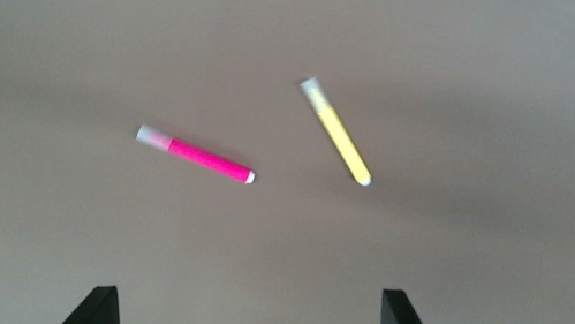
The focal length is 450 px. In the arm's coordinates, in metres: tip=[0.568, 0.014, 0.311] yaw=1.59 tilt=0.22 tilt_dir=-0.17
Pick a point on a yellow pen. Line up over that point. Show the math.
Yellow pen: at (310, 87)
Where the gripper would land: (283, 94)
Error right in the picture ≈ 0.028 m
Error up in the picture ≈ 0.008 m
Picture right, in the arm's axes = (cos(yaw), sin(yaw)) = (cos(1.59), sin(1.59)) = (-0.019, 1.000)
Picture up, in the arm's axes = (-sin(yaw), cos(yaw)) = (-1.000, -0.019)
Move = error right · picture right + error up · picture up = 0.028 · (-0.019, 1.000) + 0.008 · (-1.000, -0.019) = (-0.009, 0.028) m
Goal = tip + move = (0.568, 0.014) + (-0.009, 0.028) = (0.559, 0.042) m
Distance to move = √((-0.009)² + 0.028²) = 0.029 m
Lined up before the move (within 0.02 m)? 0.029 ≥ 0.02, so no
